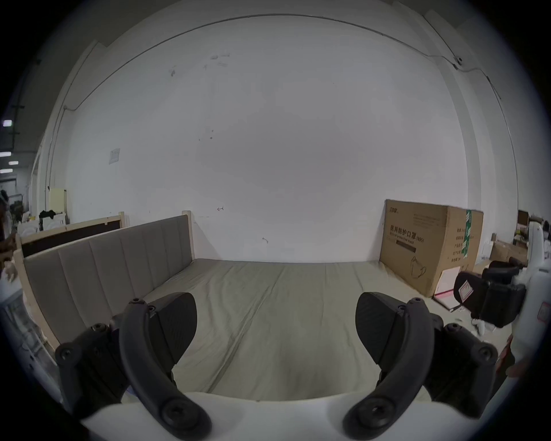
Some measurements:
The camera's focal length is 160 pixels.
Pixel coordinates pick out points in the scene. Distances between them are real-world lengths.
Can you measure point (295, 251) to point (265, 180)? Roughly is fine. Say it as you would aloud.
Fifty-five centimetres
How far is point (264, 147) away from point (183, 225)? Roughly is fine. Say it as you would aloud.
Eighty centimetres
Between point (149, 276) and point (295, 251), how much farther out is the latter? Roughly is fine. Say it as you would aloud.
Fifty centimetres
